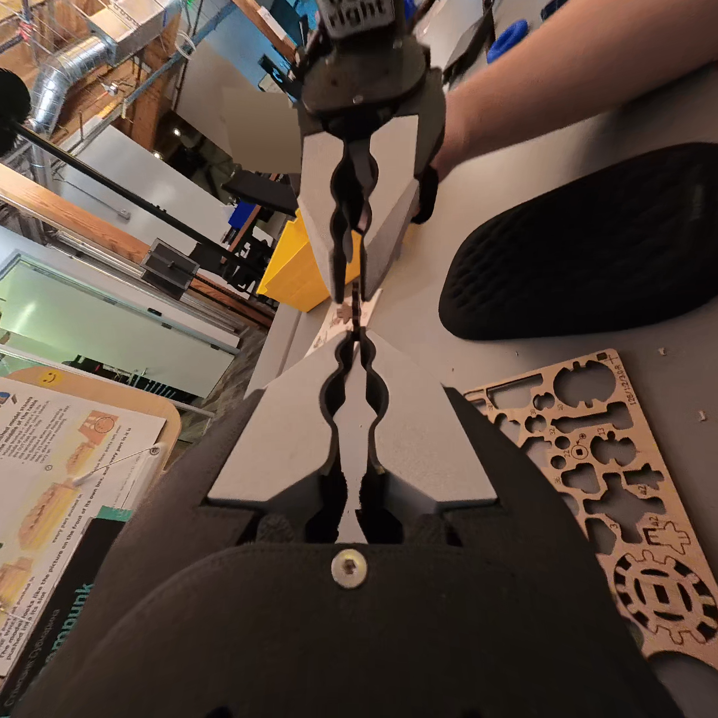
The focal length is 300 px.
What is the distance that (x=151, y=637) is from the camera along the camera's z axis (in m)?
0.04

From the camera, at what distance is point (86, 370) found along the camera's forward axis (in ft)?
14.24

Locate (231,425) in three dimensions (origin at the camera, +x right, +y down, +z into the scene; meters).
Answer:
(-0.035, 0.018, 0.083)

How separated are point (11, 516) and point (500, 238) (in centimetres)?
61.4

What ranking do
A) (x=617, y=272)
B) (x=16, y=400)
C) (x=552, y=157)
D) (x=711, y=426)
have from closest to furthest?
(x=711, y=426)
(x=617, y=272)
(x=552, y=157)
(x=16, y=400)

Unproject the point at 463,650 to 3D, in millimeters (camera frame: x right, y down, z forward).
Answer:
(15, 40, 42)

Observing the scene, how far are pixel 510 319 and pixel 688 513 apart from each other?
5.31 inches

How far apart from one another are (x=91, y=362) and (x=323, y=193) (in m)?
5.72

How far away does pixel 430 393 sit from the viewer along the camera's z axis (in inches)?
3.69

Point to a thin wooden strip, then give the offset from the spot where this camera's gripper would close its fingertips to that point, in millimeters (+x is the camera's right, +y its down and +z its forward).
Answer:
[355, 310], offset (-1, -9, -8)

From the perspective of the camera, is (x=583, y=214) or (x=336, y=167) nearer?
(x=336, y=167)

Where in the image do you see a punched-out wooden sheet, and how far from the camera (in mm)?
(582,485), 159 mm

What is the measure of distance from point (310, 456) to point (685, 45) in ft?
1.12

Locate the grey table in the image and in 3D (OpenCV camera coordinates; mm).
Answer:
(419, 314), at (66, -49, 331)

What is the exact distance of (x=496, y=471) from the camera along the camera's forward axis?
7.0cm

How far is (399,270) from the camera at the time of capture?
16.01 inches

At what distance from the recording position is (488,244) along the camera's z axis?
269mm

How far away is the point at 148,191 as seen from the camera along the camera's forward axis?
15.300ft

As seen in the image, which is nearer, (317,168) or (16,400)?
(317,168)

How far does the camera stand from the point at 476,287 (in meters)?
0.26
